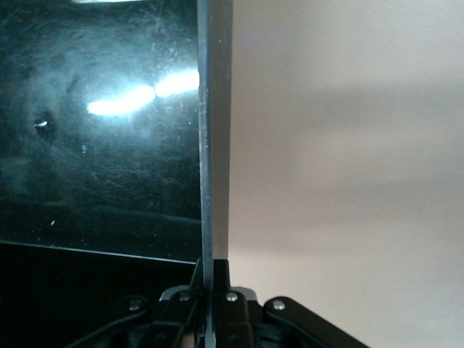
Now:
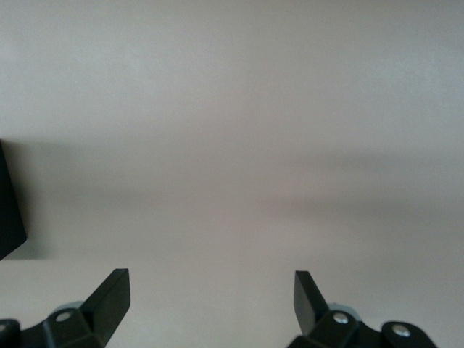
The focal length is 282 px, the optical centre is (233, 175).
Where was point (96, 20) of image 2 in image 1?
out of view
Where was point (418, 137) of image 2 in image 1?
out of view
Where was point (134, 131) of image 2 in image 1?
out of view
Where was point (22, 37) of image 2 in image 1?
out of view
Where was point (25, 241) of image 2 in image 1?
out of view
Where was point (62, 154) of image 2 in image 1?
out of view
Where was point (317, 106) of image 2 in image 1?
out of view
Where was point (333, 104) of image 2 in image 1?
out of view
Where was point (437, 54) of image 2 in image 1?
out of view
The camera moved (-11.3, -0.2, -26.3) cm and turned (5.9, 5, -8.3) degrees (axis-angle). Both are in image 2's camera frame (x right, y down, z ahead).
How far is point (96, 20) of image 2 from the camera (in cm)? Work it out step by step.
Match in image 1: out of view, so can't triangulate
Depth ≈ 47.3 cm
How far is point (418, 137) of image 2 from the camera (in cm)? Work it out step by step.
Match in image 1: out of view, so can't triangulate
Depth ≈ 48.3 cm
